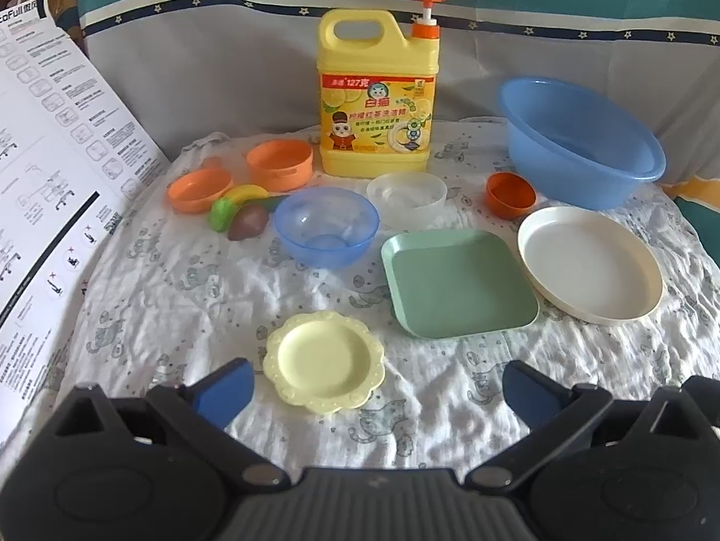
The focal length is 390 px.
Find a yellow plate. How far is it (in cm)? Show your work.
Location: (324, 361)
Opposite edges: (263, 372), (384, 352)
Size in the image = √((384 - 263)² + (372 - 352)²) = 123 px
Real size ≈ 10.1 cm
Depth = focal length · real size / size in the image = 390 · 10.1 / 123 = 32.0 cm
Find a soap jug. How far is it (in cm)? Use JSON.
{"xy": [378, 99], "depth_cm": 45.2}
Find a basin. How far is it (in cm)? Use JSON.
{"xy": [582, 141], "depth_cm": 59.8}
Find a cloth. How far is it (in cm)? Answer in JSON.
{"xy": [174, 298], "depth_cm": 36.6}
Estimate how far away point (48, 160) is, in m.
0.394
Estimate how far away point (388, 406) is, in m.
0.290
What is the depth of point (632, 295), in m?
0.376
